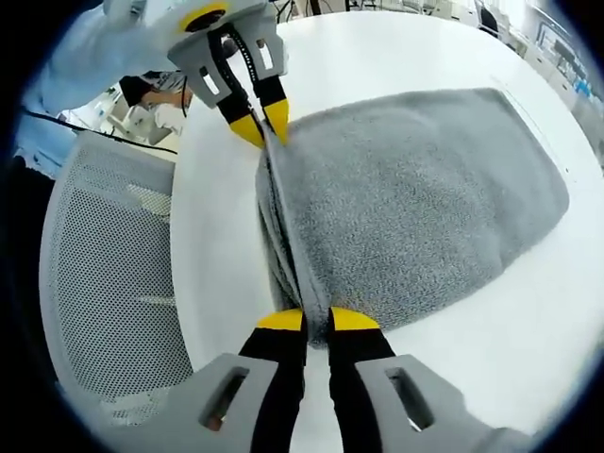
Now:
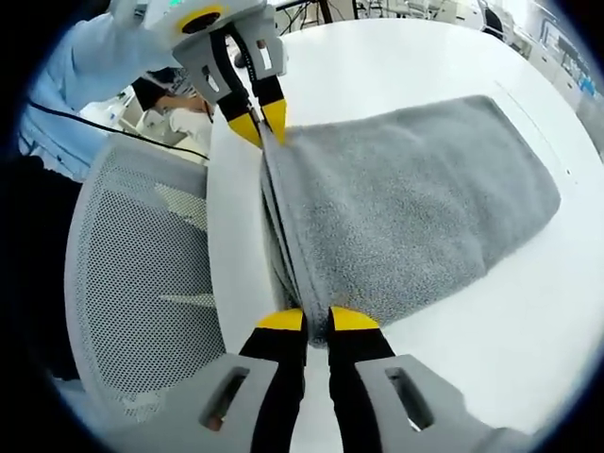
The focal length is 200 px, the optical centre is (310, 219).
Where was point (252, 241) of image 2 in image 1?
[217, 244]
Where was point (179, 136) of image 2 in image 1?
[164, 132]
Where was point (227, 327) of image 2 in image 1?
[196, 337]
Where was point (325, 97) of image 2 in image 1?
[303, 86]
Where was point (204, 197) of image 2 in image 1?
[175, 196]
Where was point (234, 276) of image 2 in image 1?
[199, 282]
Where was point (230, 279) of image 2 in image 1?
[196, 286]
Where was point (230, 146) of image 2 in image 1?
[202, 141]
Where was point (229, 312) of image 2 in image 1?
[196, 321]
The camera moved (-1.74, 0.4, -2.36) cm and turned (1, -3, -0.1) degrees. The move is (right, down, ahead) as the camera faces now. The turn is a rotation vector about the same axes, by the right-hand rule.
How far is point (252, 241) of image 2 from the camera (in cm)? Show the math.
In image 1: (217, 244)
Lens distortion: too large to triangulate
Estimated depth ~ 19.2 cm
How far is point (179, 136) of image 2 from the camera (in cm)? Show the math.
In image 1: (164, 132)
Lens distortion: too large to triangulate
Estimated depth ~ 81.6 cm
